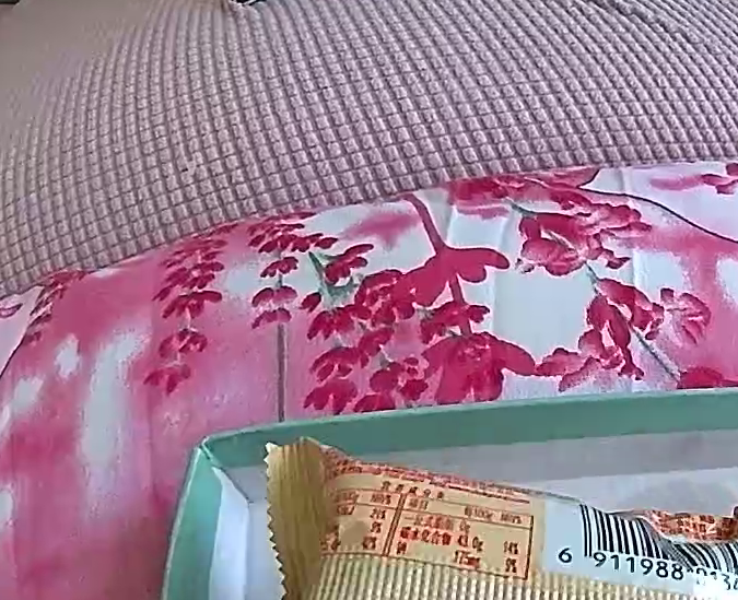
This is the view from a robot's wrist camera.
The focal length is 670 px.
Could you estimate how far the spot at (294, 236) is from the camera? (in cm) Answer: 22.7 centimeters
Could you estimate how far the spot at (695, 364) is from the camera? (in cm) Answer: 16.9 centimeters
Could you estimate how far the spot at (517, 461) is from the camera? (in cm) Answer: 15.1 centimeters
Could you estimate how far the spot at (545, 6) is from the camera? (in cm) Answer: 29.3 centimeters
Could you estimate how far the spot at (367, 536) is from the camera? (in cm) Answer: 8.8 centimeters
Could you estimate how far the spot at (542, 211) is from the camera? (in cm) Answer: 21.4 centimeters
